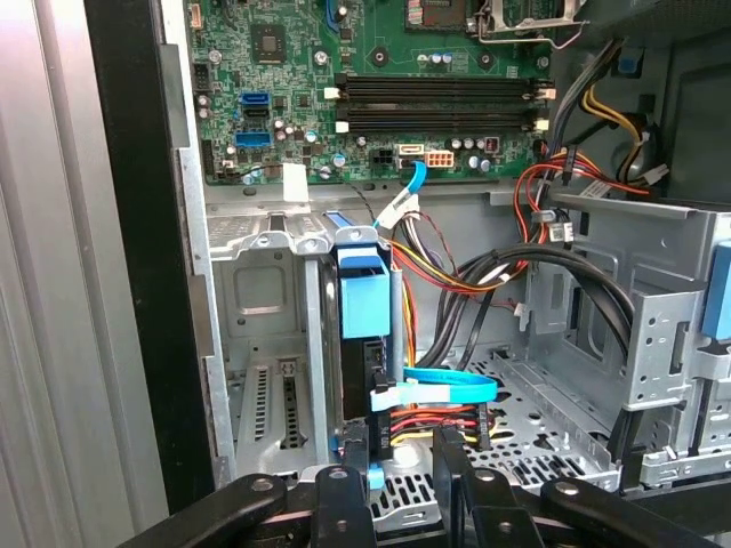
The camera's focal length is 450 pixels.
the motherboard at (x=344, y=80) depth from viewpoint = 11.4 in
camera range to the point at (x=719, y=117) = 12.6 in
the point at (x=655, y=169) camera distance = 14.2 in
